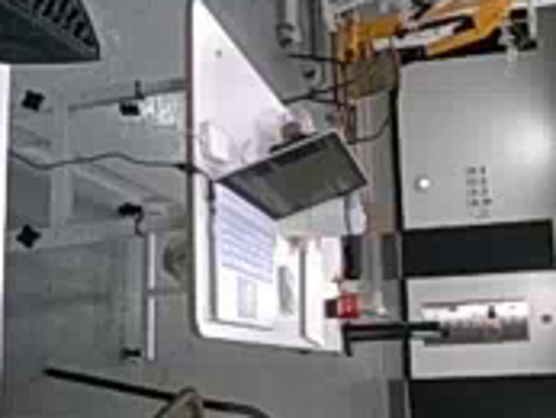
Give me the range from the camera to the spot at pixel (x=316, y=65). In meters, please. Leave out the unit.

5.41

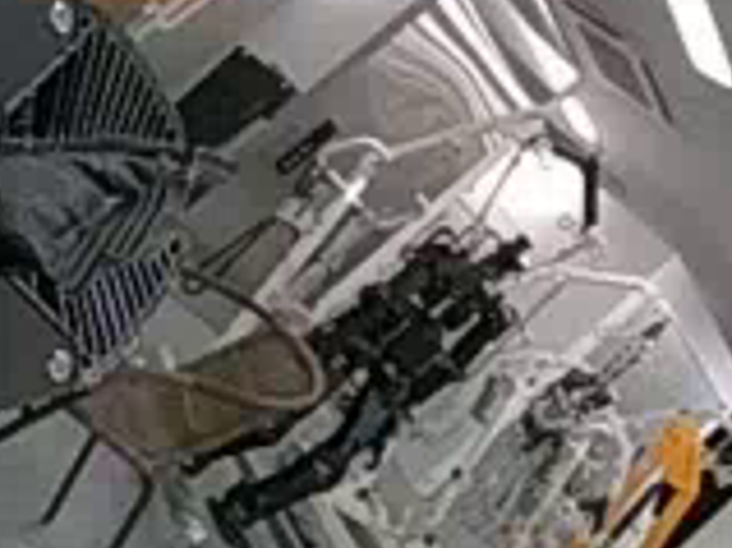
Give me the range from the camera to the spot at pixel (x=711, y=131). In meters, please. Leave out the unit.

5.17

